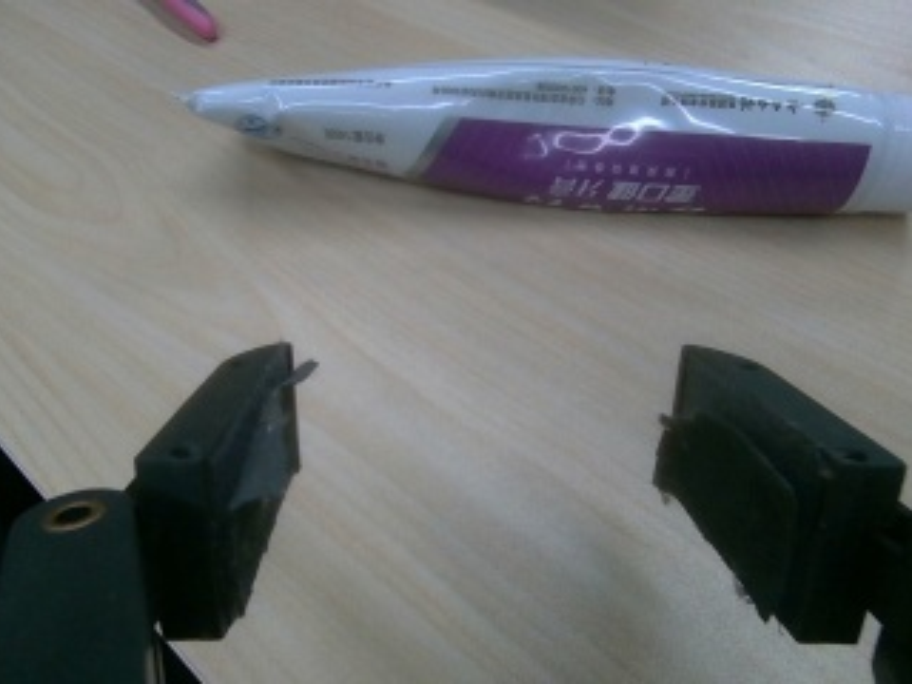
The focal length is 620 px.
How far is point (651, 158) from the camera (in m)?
0.156
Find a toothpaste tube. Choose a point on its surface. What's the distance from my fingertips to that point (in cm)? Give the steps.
Where the fingertips would meet: at (475, 377), depth: about 11.2 cm
Toothpaste tube: at (605, 135), depth: about 15.6 cm
Forward = object depth - fingertip depth = 15.6 - 11.2 = 4.4 cm
Right of the fingertips: about 3.6 cm
Down from the fingertips: about -5.9 cm
Straight-line distance = sqrt(forward^2 + right^2 + down^2) = sqrt(4.4^2 + 3.6^2 + (-5.9)^2) = 8.2 cm
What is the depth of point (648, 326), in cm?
15.3
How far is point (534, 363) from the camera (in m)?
0.150
